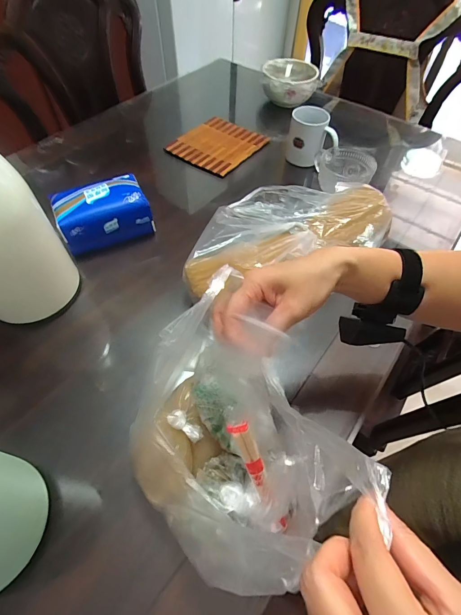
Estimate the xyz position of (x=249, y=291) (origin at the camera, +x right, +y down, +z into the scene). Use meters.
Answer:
(0.017, -0.015, 0.292)

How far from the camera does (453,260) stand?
0.331 metres

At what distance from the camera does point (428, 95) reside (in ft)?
5.632

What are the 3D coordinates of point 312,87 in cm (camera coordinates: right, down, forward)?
(22.9, -61.2, 90.0)

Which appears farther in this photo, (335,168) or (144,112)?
(144,112)

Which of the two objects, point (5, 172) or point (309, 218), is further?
point (309, 218)

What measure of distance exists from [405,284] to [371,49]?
1134 mm

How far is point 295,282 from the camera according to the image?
0.290 meters

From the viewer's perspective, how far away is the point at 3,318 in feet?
1.633

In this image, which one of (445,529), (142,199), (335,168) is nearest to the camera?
(445,529)

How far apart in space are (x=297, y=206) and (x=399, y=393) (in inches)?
24.15

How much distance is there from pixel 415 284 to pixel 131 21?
1.271 meters

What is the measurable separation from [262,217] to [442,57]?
159.6 cm

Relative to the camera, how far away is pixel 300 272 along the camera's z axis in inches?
11.51

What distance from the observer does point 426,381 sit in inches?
29.38

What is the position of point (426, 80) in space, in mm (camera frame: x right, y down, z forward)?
(949, -1100, 1567)

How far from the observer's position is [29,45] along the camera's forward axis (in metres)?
0.848

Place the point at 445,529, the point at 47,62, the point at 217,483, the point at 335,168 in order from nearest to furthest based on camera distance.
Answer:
the point at 217,483 < the point at 445,529 < the point at 335,168 < the point at 47,62

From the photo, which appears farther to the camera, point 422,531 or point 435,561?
point 422,531

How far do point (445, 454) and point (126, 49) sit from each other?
141.6 centimetres

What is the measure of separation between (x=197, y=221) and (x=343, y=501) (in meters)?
1.892

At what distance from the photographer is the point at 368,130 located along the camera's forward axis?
44.95 inches

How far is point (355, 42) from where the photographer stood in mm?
1070
